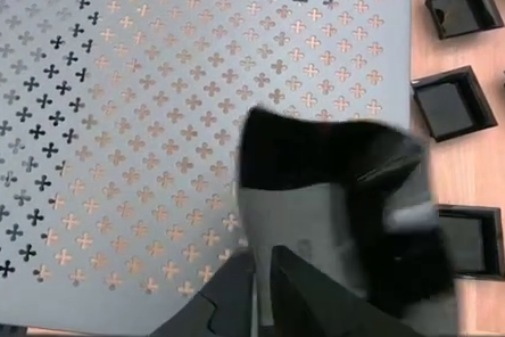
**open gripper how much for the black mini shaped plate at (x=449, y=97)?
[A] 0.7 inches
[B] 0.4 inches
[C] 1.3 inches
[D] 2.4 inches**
D

